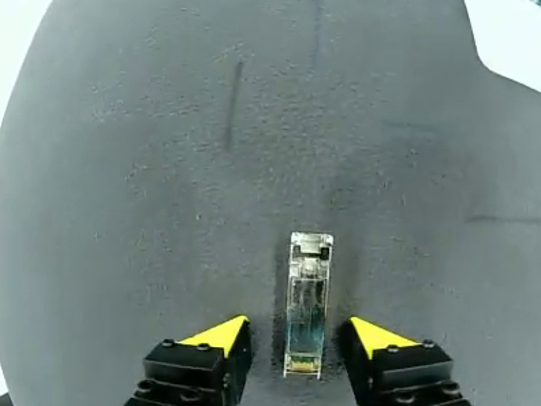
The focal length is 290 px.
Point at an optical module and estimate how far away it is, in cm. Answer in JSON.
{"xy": [308, 302], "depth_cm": 10.2}
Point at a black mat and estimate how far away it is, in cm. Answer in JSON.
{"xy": [140, 153], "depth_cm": 10.9}
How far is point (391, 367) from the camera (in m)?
0.069
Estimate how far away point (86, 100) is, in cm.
11.1
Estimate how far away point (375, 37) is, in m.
0.114
